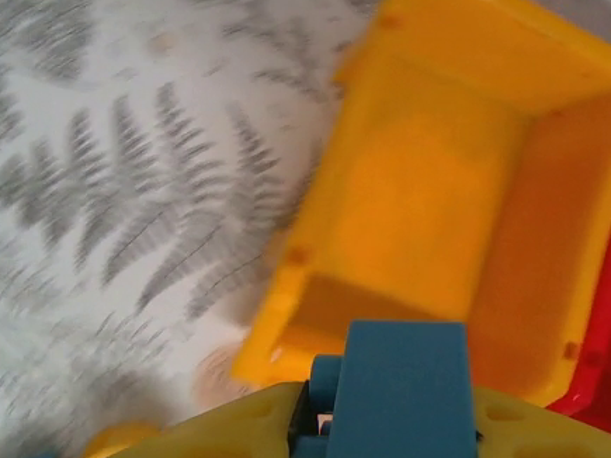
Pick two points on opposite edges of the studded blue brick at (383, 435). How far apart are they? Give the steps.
Actual span: about 1.8 cm
Edges: (330, 435), (475, 435)
Span in pixels = 475 - 330 = 145 px
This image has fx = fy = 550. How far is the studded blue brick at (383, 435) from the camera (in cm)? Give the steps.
Depth = focal length * actual span / span in pixels = 550 * 1.8 / 145 = 6.8 cm
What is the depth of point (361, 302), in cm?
26.6
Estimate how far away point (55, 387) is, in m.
0.23
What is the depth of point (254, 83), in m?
0.26
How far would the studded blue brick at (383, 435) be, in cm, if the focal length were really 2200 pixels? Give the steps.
Depth = focal length * actual span / span in pixels = 2200 * 1.8 / 145 = 27.3 cm
